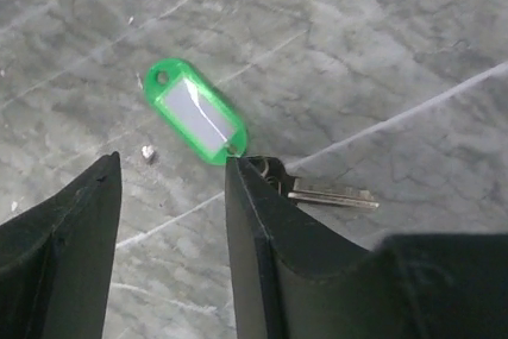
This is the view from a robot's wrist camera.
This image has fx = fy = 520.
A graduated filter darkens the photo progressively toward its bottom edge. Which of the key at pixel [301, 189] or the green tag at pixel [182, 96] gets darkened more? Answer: The key.
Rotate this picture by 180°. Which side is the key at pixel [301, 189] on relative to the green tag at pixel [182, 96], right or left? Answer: Left.
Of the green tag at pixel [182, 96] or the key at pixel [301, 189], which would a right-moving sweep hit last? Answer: The key.
